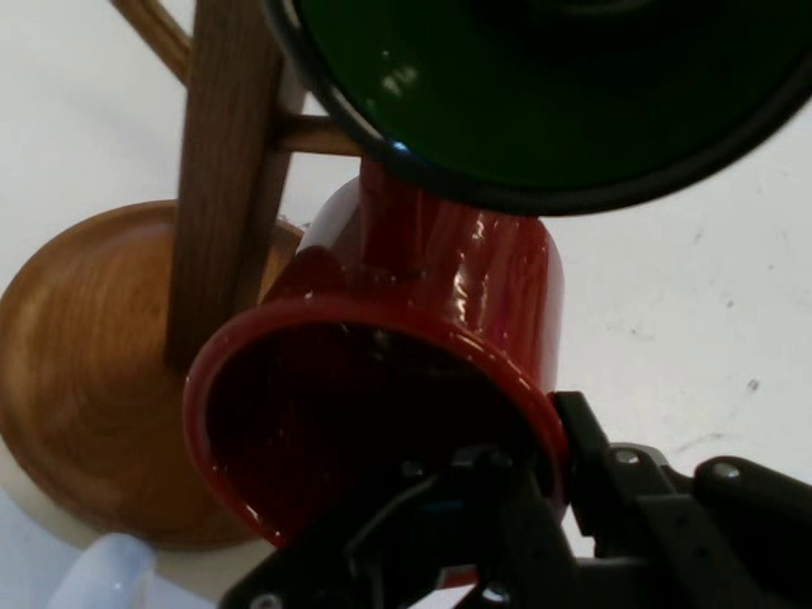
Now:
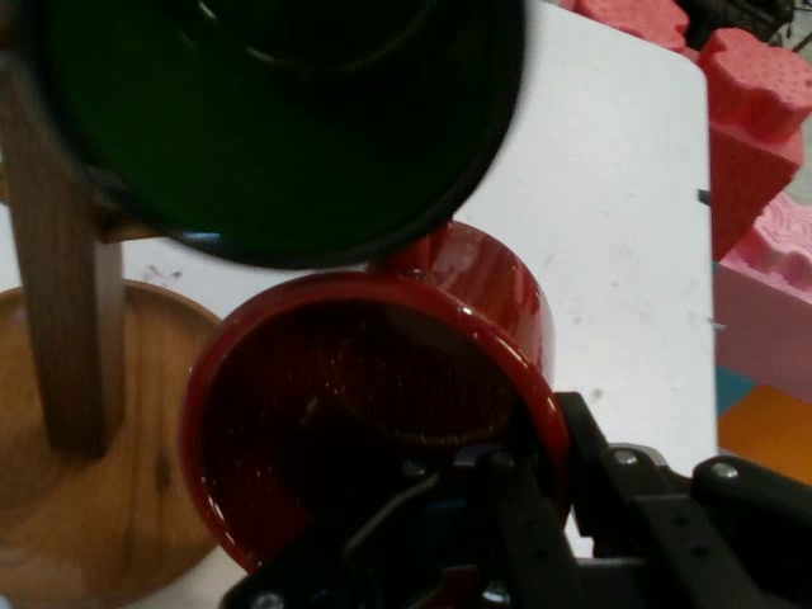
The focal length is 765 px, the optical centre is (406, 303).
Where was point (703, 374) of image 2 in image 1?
out of view
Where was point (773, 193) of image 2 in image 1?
out of view
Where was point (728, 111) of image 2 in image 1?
out of view
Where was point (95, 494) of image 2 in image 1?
hidden
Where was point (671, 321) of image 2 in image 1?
out of view
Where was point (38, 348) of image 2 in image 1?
[180, 256]
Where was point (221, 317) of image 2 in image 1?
hidden
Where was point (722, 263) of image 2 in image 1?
out of view
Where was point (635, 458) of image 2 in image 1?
on the gripper
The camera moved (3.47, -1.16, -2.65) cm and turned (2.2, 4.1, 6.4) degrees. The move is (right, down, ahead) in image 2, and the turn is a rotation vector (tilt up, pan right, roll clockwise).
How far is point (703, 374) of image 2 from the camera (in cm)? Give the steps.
Same point in image 1: out of view, so can't triangulate
Depth by eye ≈ 43.7 cm
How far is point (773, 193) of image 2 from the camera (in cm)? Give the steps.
Same point in image 1: out of view, so can't triangulate
Depth by eye ≈ 82.9 cm
